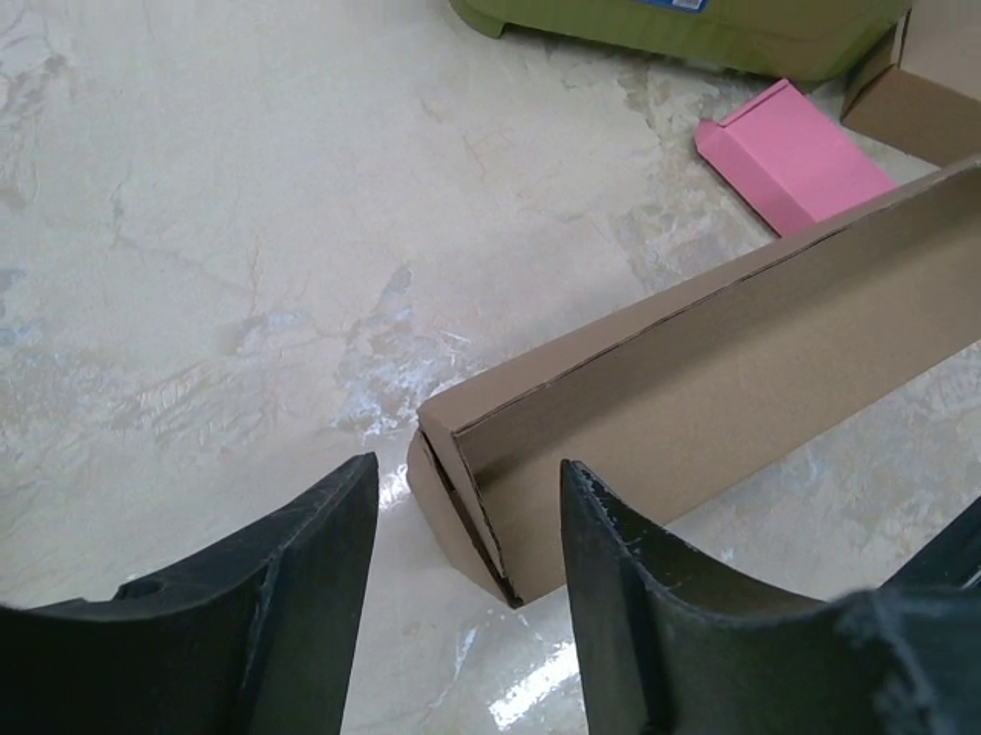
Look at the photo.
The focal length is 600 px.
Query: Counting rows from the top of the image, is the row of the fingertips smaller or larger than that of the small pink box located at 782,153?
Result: larger
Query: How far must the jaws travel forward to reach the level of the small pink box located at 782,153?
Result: 32cm
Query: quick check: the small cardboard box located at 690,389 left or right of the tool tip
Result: right
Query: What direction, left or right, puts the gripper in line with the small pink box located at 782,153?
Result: right
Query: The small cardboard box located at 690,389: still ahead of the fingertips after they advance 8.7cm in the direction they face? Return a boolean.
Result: false
